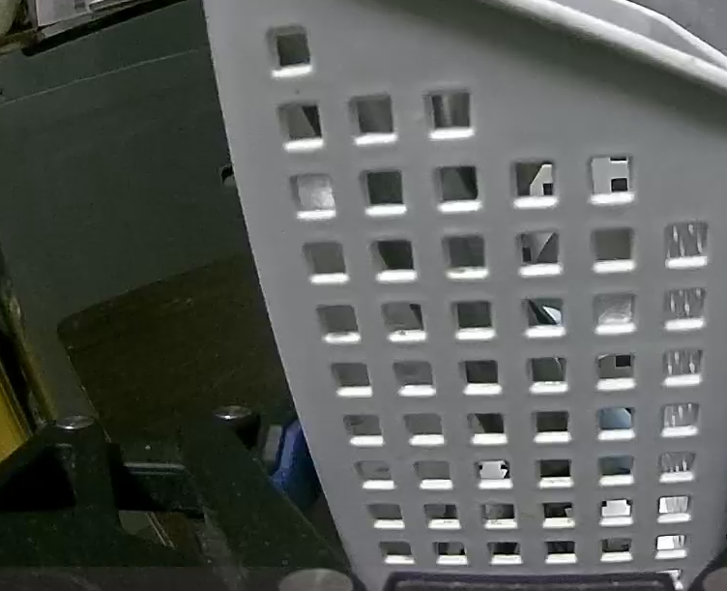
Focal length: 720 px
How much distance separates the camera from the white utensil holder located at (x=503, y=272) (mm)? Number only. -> 90
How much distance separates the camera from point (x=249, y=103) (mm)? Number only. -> 88
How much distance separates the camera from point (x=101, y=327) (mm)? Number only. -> 383
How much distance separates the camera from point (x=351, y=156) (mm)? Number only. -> 86
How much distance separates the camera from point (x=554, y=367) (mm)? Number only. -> 97
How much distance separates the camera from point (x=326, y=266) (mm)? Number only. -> 96
